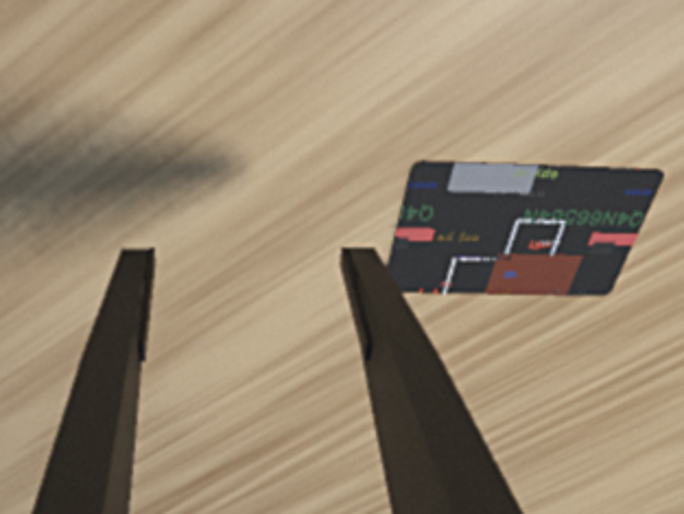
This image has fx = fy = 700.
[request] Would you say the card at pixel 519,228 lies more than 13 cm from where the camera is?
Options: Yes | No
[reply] Yes
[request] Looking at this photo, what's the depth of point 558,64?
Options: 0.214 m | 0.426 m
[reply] 0.214 m
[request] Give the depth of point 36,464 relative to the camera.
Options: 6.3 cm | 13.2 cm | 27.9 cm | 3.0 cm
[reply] 27.9 cm
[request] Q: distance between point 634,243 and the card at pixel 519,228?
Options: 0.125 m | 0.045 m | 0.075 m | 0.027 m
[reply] 0.045 m
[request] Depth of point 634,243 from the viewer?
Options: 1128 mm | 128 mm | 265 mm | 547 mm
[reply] 265 mm
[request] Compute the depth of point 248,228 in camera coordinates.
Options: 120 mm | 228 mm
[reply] 228 mm
